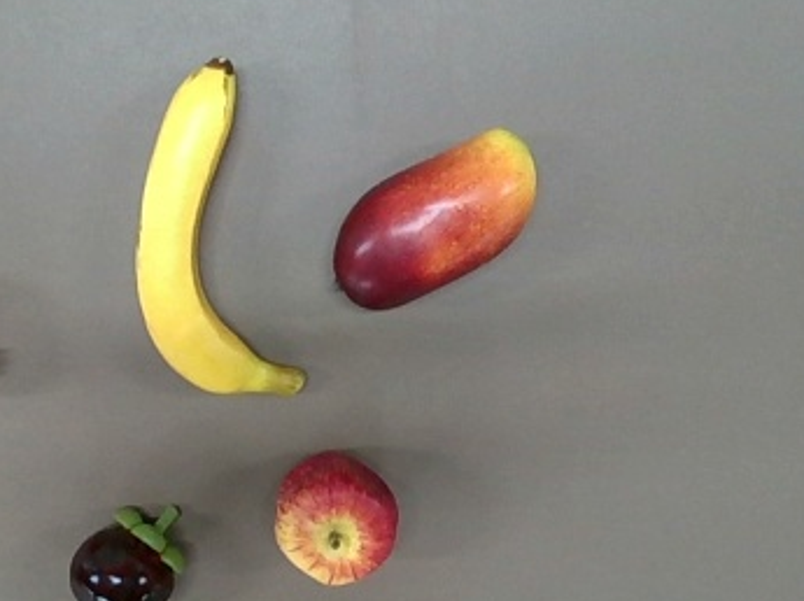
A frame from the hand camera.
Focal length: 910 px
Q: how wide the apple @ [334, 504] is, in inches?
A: 2.9 inches.
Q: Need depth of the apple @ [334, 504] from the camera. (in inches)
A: 20.0 inches.
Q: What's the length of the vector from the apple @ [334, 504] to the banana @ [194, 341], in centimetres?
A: 12.0 centimetres.
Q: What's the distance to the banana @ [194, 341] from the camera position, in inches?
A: 19.8 inches.
